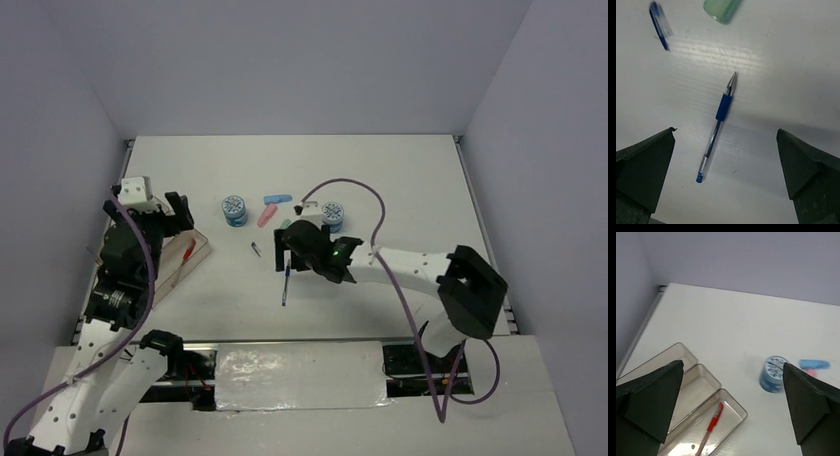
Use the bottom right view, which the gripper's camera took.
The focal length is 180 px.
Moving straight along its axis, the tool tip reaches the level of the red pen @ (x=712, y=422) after 3.8 cm.
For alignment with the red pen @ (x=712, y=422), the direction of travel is left.
